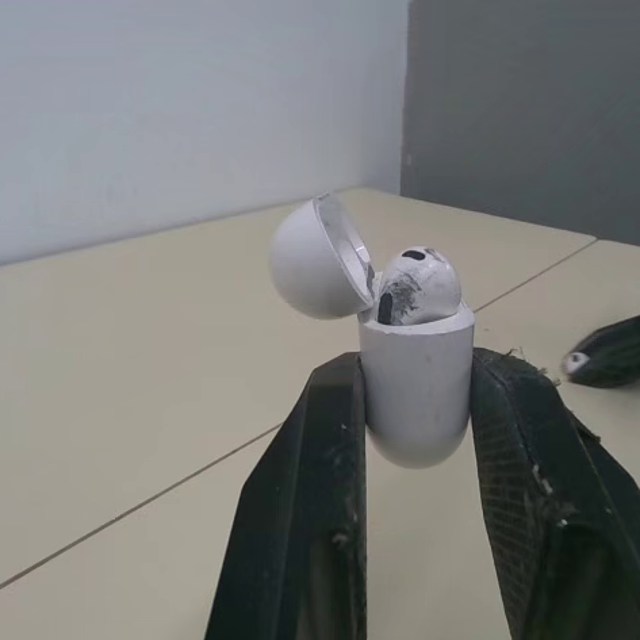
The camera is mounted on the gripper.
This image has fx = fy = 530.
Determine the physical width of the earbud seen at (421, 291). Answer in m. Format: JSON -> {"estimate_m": 0.013}
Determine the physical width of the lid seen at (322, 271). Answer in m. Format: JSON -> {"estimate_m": 0.016}
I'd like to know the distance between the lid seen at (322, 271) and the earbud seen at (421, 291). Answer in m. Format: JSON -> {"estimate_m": 0.016}
